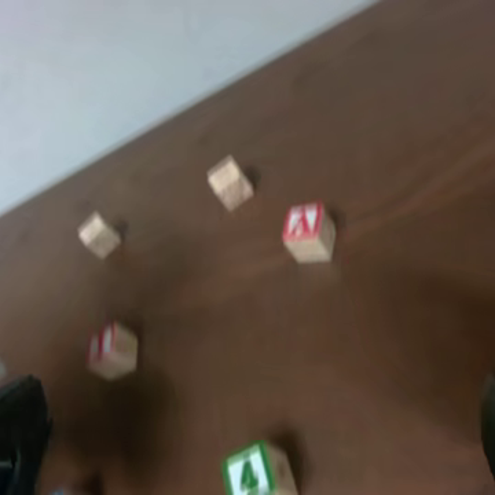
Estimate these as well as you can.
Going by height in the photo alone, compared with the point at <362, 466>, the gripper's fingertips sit higher.
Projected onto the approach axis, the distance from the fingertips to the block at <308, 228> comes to 0.240 m.
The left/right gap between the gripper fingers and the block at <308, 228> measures 0.037 m right.
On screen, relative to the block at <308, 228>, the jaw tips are lower.
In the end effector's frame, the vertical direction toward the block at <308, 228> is down.
